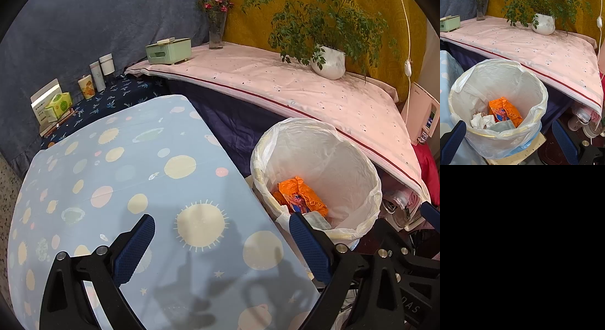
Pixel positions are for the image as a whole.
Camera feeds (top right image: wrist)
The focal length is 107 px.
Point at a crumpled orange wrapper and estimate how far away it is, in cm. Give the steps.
Position in the image: (507, 110)
Edge pixels: (496, 122), (512, 104)
Span in the image = sqrt((512 - 496)**2 + (122 - 104)**2) = 24 px
Physical span ~ 9.6 cm
Distance from the camera = focal length * physical span / span in the image = 107 * 9.6 / 24 = 42.8 cm
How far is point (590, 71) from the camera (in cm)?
33.9
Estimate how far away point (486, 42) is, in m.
0.43
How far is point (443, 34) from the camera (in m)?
0.58
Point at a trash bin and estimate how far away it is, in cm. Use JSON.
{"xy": [498, 106], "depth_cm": 42.6}
